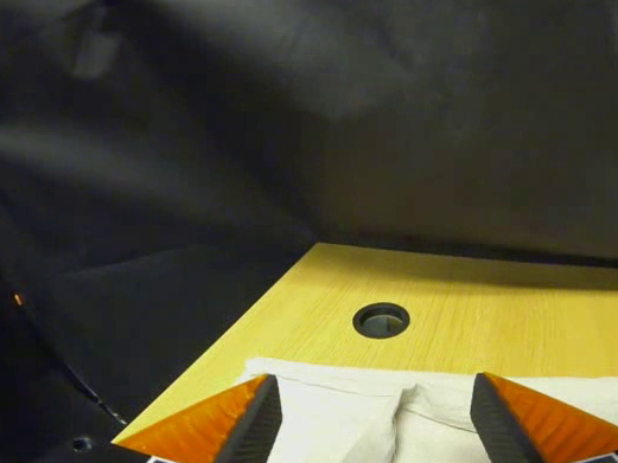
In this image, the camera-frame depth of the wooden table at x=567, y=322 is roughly 27 cm.
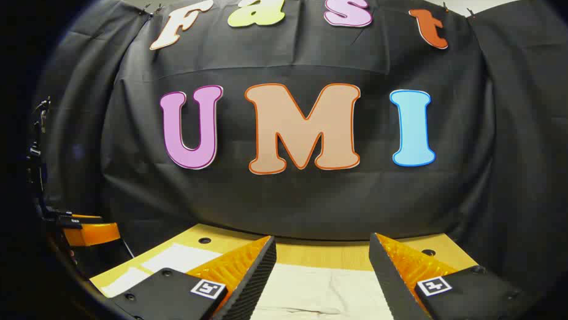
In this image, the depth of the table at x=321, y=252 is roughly 58 cm.
